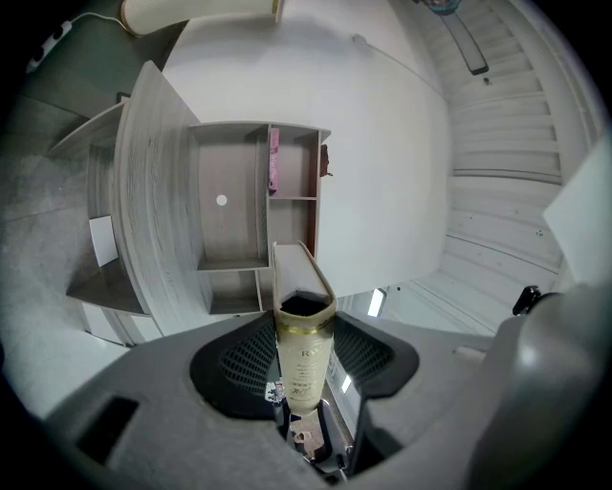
book position in the image - x=304, y=349
